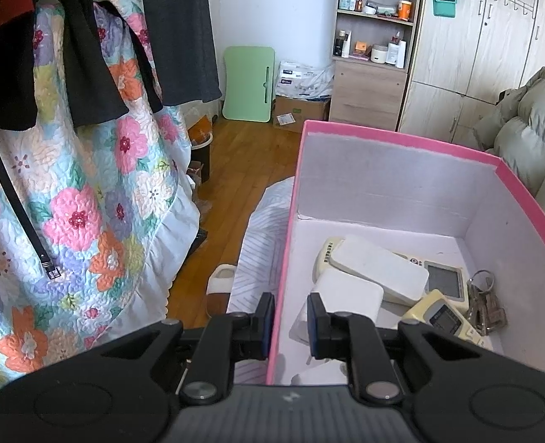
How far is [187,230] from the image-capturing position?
1.118 meters

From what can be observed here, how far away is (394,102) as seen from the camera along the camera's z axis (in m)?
1.735

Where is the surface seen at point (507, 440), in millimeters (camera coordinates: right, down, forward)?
(43, 40, 34)

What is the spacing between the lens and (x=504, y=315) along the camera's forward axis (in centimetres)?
21.1

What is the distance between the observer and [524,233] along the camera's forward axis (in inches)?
7.87

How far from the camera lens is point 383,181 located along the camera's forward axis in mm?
282

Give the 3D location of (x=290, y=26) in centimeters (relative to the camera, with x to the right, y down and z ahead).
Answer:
(10.6, -133.4, 183.0)

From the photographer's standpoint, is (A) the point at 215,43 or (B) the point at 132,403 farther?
(A) the point at 215,43

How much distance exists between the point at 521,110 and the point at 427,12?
0.925 metres

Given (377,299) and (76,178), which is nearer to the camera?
(377,299)

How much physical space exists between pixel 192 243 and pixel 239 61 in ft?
5.096

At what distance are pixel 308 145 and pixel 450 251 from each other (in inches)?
7.46

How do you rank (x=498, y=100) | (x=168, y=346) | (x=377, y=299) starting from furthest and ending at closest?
(x=498, y=100) > (x=377, y=299) > (x=168, y=346)

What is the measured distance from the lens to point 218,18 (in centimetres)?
188.7

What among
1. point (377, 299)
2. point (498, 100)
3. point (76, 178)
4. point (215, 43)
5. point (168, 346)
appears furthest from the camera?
point (215, 43)

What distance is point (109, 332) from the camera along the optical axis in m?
0.790

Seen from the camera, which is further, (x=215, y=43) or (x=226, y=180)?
(x=215, y=43)

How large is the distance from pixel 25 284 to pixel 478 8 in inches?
89.41

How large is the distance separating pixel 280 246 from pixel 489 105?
6.496 feet

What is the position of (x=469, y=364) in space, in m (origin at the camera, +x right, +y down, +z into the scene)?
(0.047, 0.034, 0.058)

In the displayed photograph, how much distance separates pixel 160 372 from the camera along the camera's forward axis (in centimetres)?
6.8

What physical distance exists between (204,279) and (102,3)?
3.293ft

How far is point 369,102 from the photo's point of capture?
178.5cm
